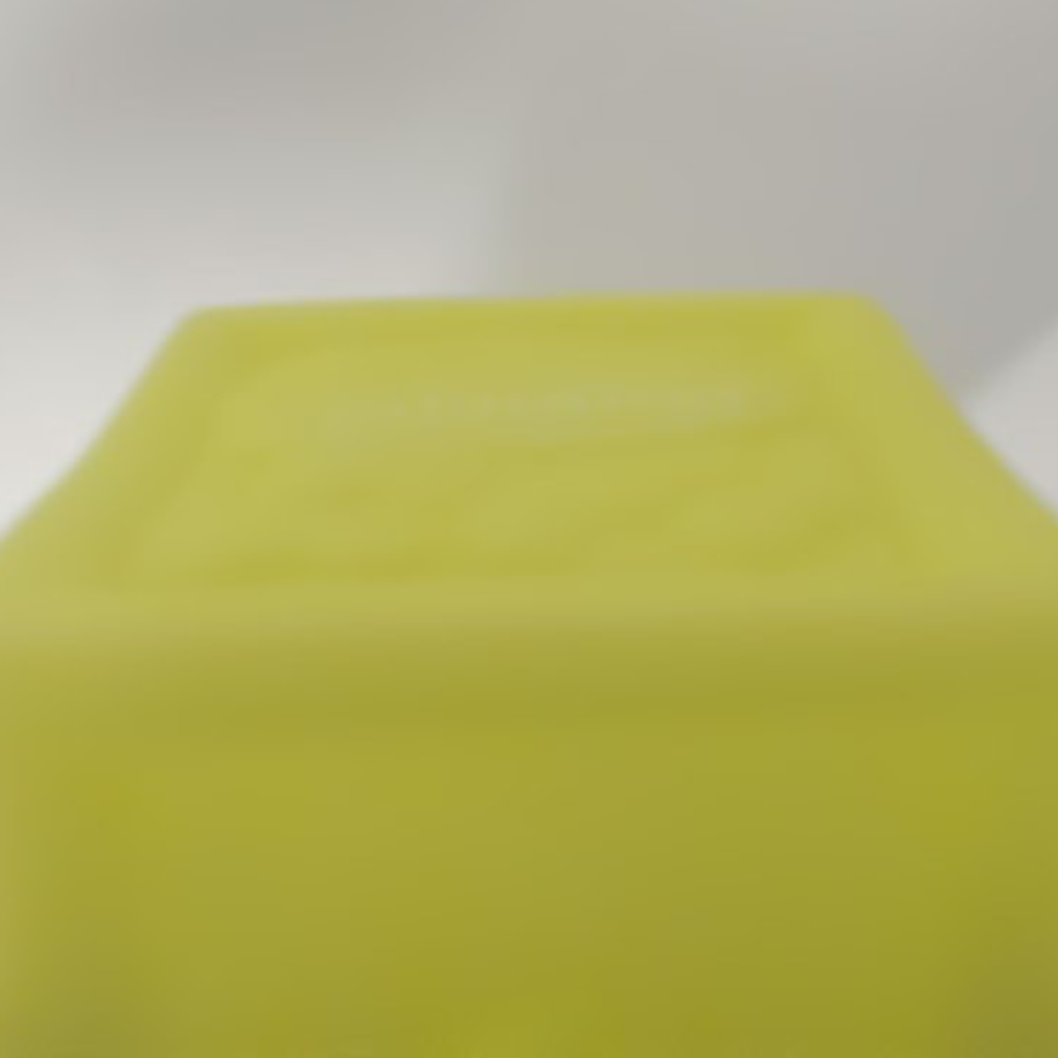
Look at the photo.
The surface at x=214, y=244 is 0 millimeters above the table.
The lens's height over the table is 166 millimeters.
